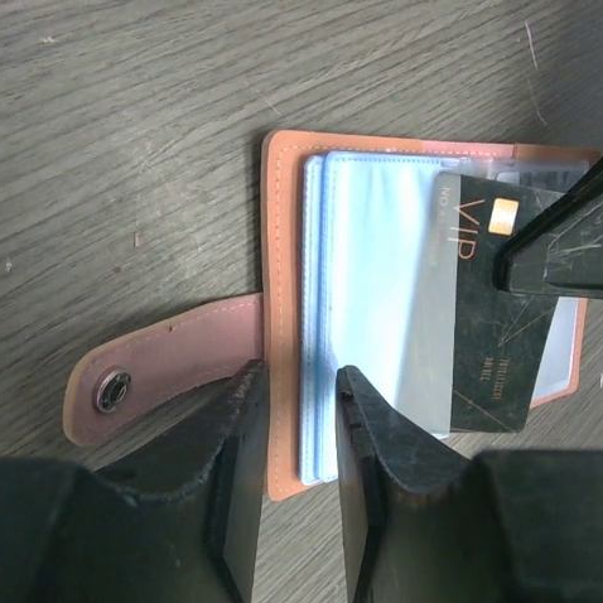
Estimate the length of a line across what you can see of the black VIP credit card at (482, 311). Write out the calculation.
True size ≈ 8.3 cm
Endpoints: (460, 429), (506, 184)
Size in pixels = √((506 - 460)² + (429 - 184)²) = 249 px
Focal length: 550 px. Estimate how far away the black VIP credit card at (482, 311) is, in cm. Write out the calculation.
Distance = focal length × true size / size in pixels = 550 × 8.3 / 249 = 18.3 cm
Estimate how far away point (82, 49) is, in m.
0.111
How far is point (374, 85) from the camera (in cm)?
15.6
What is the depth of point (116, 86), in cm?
11.6
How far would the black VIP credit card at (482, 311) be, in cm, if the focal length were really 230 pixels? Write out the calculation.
Distance = focal length × true size / size in pixels = 230 × 8.3 / 249 = 7.7 cm
